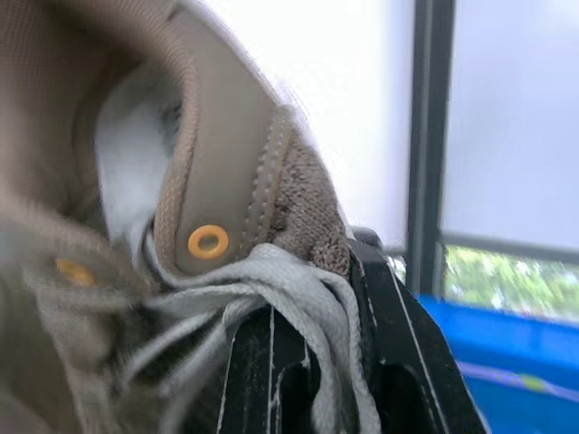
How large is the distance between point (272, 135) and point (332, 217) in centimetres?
2.2

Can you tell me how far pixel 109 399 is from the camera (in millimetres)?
80

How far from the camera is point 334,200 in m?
0.077

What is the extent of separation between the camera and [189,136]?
0.072m

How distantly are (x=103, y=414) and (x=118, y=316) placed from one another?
2.6 centimetres

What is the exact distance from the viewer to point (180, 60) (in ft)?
0.252

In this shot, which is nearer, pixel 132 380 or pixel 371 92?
pixel 132 380

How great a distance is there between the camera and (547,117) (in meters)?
0.562

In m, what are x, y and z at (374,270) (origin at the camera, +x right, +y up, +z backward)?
(0.018, -0.011, -0.075)

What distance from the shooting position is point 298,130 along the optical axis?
7.8 centimetres

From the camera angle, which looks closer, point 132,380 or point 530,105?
point 132,380

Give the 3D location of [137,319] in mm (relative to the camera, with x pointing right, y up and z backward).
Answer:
(-33, -22, -77)

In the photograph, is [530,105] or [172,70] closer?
[172,70]

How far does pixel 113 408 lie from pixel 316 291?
5.6 cm

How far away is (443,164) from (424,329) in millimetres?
655

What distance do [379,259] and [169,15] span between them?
0.235 feet

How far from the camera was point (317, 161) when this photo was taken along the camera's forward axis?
7.8cm

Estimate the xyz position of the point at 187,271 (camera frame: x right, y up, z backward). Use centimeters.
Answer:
(-2.2, -1.1, -7.7)

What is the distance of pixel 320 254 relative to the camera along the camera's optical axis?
0.075 meters

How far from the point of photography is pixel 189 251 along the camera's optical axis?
0.076m
